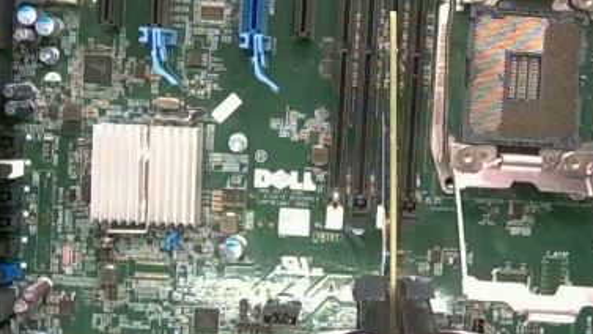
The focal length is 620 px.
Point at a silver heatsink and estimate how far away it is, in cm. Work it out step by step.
Pixel: (147, 170)
Opposite edges: (91, 177), (201, 181)
Apparent span = √((201 − 91)² + (181 − 177)²) = 110 px
Real span ≈ 4.6 cm
Distance from the camera = focal length × real span ÷ apparent span = 620 × 4.6 ÷ 110 = 25.9 cm
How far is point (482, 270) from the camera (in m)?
0.272
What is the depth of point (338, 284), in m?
0.271
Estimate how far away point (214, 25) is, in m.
0.266
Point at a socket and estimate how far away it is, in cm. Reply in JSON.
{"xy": [523, 76], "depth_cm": 26.8}
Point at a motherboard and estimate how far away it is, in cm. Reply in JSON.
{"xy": [257, 117], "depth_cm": 26.7}
